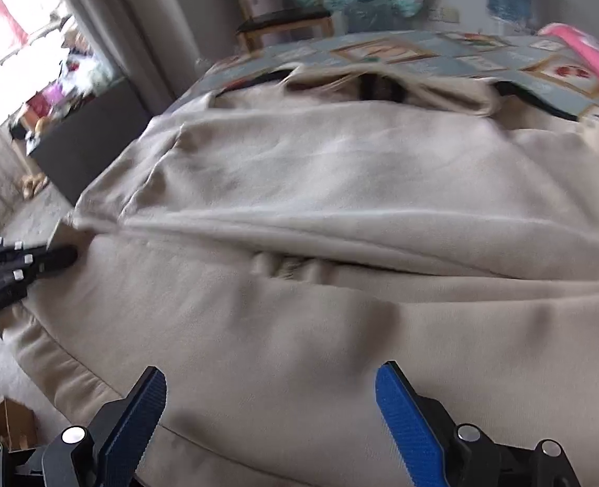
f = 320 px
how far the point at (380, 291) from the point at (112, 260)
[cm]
17.4 centimetres
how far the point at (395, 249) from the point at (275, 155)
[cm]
13.6 centimetres
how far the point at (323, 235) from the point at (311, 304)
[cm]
3.4 centimetres
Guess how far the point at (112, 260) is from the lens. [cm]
Close to 19.6 centimetres.
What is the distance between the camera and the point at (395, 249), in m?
Maybe 0.143 metres.
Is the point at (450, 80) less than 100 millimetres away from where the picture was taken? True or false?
false
